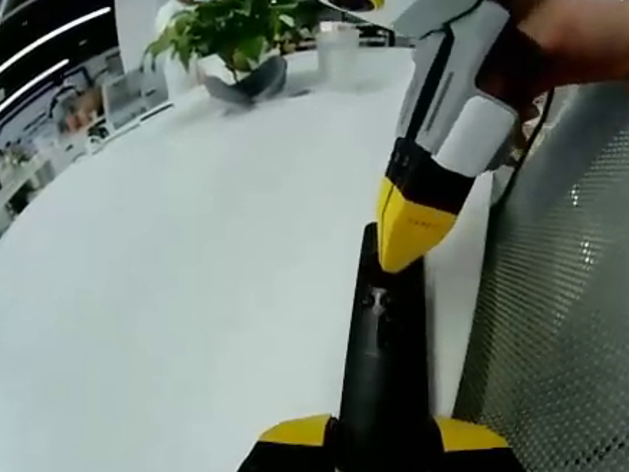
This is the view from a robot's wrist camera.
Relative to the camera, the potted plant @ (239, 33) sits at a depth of 52.4 centimeters.
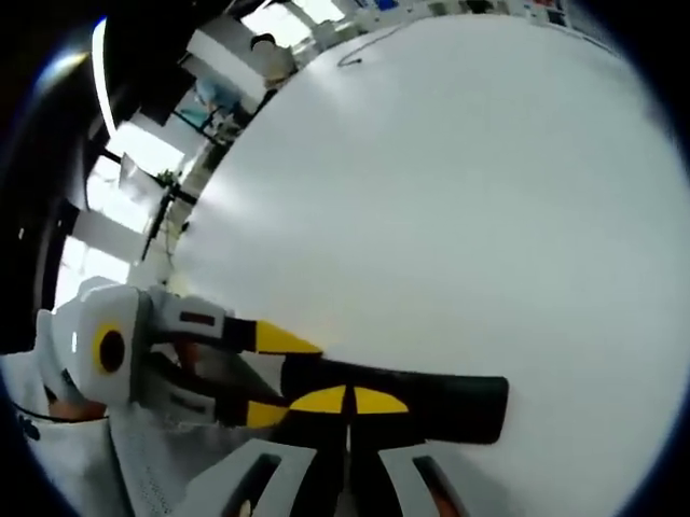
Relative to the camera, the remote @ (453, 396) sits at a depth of 8.9 centimeters.
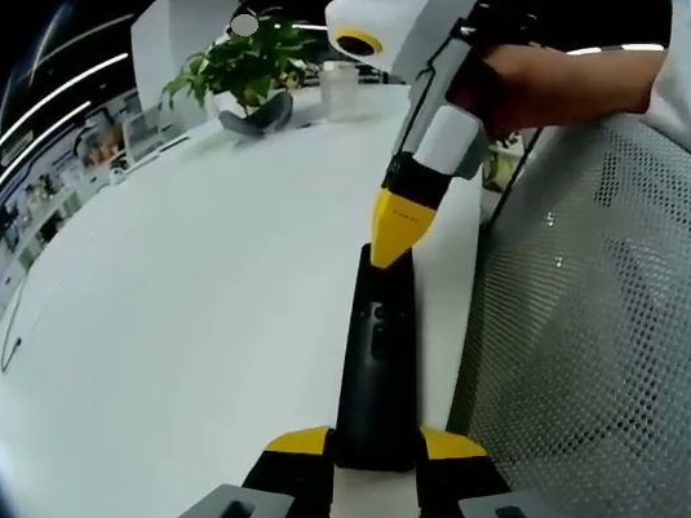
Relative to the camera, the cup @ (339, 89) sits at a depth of 49.7 centimeters.
